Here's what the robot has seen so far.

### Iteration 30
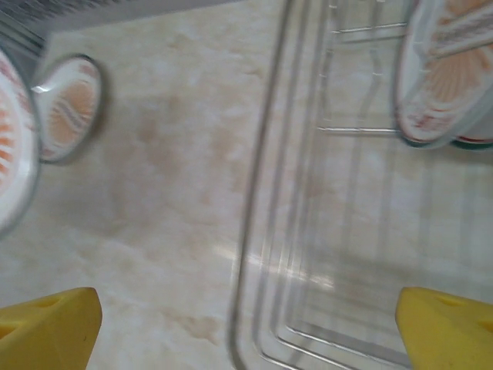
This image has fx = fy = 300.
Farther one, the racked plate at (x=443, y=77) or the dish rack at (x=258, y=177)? The dish rack.
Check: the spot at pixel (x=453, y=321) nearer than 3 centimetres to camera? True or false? False.
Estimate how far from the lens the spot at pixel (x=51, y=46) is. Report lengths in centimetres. 61.3 centimetres.

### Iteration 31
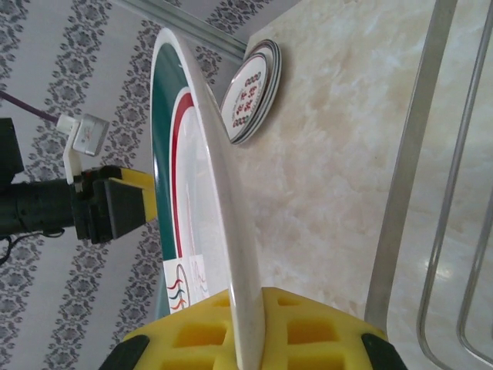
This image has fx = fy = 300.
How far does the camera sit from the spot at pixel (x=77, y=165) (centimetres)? 32.8 centimetres.
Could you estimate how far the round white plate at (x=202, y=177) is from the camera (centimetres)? 15.5 centimetres.

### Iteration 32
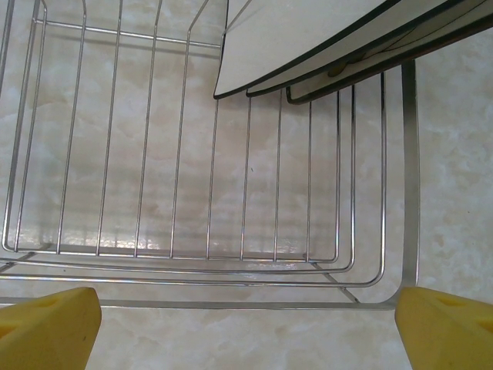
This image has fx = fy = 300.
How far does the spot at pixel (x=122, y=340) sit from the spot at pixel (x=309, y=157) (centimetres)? 24.5 centimetres.
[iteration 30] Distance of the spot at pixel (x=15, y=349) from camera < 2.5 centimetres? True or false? False.
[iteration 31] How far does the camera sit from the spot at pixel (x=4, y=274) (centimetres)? 63.6 centimetres.
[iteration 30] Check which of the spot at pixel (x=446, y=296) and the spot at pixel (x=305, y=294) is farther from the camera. The spot at pixel (x=305, y=294).
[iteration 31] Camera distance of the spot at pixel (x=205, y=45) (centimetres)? 74.5 centimetres.
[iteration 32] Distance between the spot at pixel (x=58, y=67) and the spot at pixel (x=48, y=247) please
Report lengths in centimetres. 16.5 centimetres.
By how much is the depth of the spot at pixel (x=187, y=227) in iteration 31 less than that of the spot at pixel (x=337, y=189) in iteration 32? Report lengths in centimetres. 12.4 centimetres.
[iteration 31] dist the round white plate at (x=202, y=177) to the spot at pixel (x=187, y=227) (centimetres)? 4.7 centimetres.
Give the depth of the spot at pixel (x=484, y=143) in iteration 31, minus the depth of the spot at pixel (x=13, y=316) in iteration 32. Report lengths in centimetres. 14.7 centimetres.
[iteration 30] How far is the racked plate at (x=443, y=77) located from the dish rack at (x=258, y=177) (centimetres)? 19.6 centimetres.
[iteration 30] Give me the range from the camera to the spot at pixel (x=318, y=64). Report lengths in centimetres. 34.5 centimetres.
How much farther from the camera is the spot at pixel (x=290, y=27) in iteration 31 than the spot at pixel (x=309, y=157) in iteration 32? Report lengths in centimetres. 23.3 centimetres.
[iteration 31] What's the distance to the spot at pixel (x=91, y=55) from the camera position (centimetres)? 64.9 centimetres.
